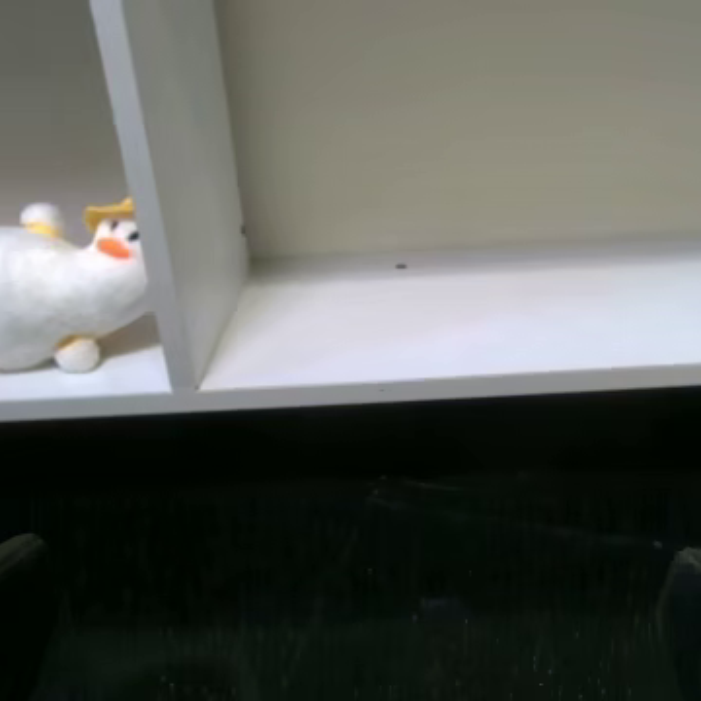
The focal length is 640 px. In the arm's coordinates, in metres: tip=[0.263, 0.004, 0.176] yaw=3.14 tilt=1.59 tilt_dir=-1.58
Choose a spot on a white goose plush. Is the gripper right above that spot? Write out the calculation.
White goose plush: at (32, 293)
Where the gripper would land: below the image
Gap right in the image ≈ -0.169 m
Gap up in the image ≈ 0.219 m
Image right, in the arm's axes = (cos(yaw), sin(yaw)) = (cos(3.14), sin(3.14)) = (-1.000, 0.002)
Image up, in the arm's axes = (-sin(yaw), cos(yaw)) = (-0.002, -1.000)
Move = gap right * image right + gap up * image up = -0.169 * (-1.000, 0.002) + 0.219 * (-0.002, -1.000) = (0.169, -0.219) m
New position = tip + move = (0.263, 0.004) + (0.169, -0.219) = (0.432, -0.215) m
Distance to move = sqrt(0.169^2 + (-0.219)^2) = 0.277 m
Lined up (within 0.02 m)? 0.277 >= 0.02, so no
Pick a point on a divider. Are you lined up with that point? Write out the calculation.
Divider: at (168, 195)
Where the gripper would land: below the image
Gap right in the image ≈ -0.090 m
Gap up in the image ≈ 0.219 m
Image right, in the arm's axes = (cos(yaw), sin(yaw)) = (cos(3.14), sin(3.14)) = (-1.000, 0.002)
Image up, in the arm's axes = (-sin(yaw), cos(yaw)) = (-0.002, -1.000)
Move = gap right * image right + gap up * image up = -0.090 * (-1.000, 0.002) + 0.219 * (-0.002, -1.000) = (0.090, -0.219) m
New position = tip + move = (0.263, 0.004) + (0.090, -0.219) = (0.353, -0.215) m
Distance to move = sqrt(0.090^2 + (-0.219)^2) = 0.237 m
Lined up (within 0.02 m)? 0.237 >= 0.02, so no
